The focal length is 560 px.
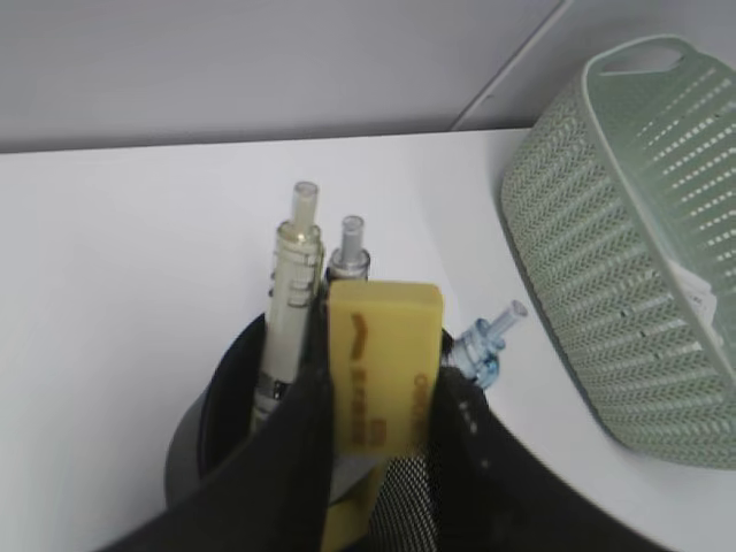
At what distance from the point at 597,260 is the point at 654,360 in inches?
1.97

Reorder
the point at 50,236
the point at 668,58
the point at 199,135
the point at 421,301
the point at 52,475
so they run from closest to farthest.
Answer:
the point at 421,301 → the point at 52,475 → the point at 50,236 → the point at 199,135 → the point at 668,58

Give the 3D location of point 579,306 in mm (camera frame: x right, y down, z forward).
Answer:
(105, 26, 282)

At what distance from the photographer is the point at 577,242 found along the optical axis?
274 millimetres

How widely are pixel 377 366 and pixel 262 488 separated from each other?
0.036m

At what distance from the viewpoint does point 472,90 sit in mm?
327

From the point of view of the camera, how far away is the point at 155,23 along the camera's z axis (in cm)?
20.6

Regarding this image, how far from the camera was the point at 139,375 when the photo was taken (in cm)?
21.9

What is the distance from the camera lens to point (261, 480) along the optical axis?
0.250 feet

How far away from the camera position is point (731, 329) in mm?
354

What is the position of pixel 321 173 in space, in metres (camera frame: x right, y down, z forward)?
(-0.024, -0.042, 0.293)

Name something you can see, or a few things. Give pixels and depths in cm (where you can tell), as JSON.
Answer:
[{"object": "yellow eraser", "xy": [380, 381], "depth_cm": 10.6}, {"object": "pens", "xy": [293, 299]}, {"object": "pen holder", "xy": [220, 427]}]

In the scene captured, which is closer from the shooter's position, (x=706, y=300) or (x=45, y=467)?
(x=45, y=467)

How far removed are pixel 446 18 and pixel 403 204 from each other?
94mm

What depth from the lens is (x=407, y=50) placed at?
0.271 meters

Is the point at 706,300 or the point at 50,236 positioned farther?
the point at 706,300

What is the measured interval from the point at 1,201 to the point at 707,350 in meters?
0.285

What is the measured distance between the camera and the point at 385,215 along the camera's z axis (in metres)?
0.297
